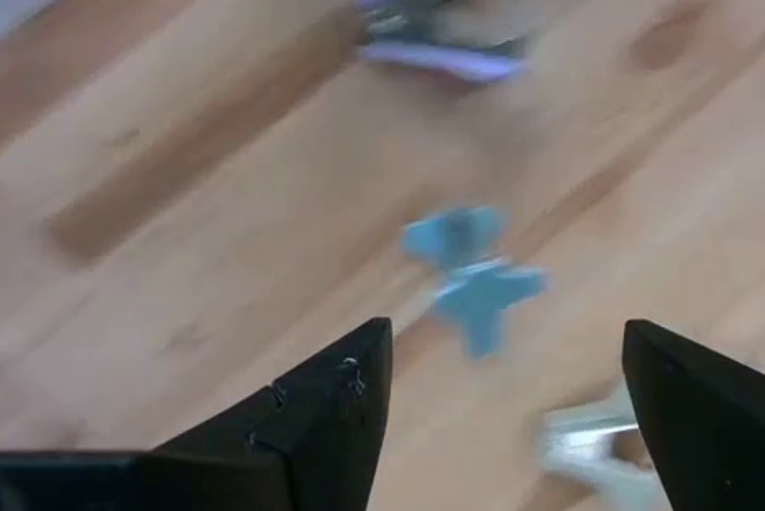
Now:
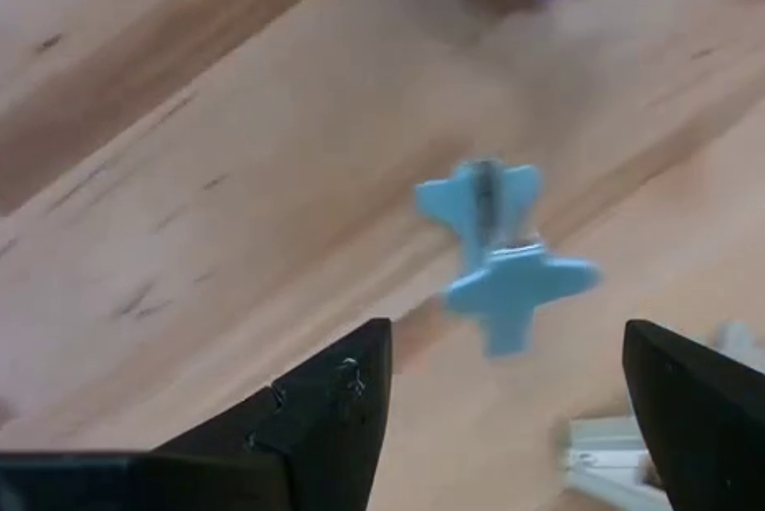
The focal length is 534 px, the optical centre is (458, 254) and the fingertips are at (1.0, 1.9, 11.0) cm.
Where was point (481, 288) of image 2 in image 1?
[461, 295]
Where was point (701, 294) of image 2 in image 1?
[640, 296]
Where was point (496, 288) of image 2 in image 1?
[473, 294]
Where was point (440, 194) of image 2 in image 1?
[423, 232]
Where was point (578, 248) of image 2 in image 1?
[537, 265]
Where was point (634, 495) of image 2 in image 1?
[607, 475]
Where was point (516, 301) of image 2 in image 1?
[489, 304]
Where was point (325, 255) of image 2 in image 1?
[334, 287]
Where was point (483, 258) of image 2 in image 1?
[460, 274]
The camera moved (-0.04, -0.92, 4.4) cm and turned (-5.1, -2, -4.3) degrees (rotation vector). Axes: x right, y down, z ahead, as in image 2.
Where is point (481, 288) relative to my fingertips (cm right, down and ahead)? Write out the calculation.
Match in image 1: (461, 295)
Lens distortion: small
Corrected for the turn = (461, 295) rotated by (5.1, 2, 4.3) degrees = (478, 248)
Parallax in y = 248 - 288 = -40 px
Pixels from centre = 248 - 254 = -6 px
Depth = (focal length · move down - pixels from centre · move ahead) / parallax = (534 · (-0.92) - (-6) · 4.4) / (-40) = (-491.28 - (-26.4)) / (-40) = -464.88 / (-40) = 11.6 cm
Right of the camera = (x - centre x) · depth / focal length = (481 - 458) · 11.6 / 534 = 0.5 cm
Down from the camera = (y - centre y) · depth / focal length = (288 - 254) · 11.6 / 534 = 0.7 cm
From the fingertips = (right, down, depth) - fingertips = (0.5, 0.7, 11.6) - (1.0, 1.9, 11.0) = (-0.5, -1.2, 0.6) cm
Between the fingers? maybe
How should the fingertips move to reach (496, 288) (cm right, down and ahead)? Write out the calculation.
Match in image 1: (473, 294)
Lens distortion: small
Corrected for the turn = (473, 294) rotated by (5.1, 2, 4.3) degrees = (490, 248)
Parallax in y = 248 - 288 = -40 px
Pixels from centre = 248 - 254 = -6 px
Depth = (focal length · move down - pixels from centre · move ahead) / parallax = (534 · (-0.92) - (-6) · 4.4) / (-40) = (-491.28 - (-26.4)) / (-40) = -464.88 / (-40) = 11.6 cm
Right of the camera = (x - centre x) · depth / focal length = (496 - 458) · 11.6 / 534 = 0.8 cm
Down from the camera = (y - centre y) · depth / focal length = (288 - 254) · 11.6 / 534 = 0.7 cm
From the fingertips = (right, down, depth) - fingertips = (0.8, 0.7, 11.6) - (1.0, 1.9, 11.0) = (-0.2, -1.2, 0.6) cm
Between the fingers? maybe
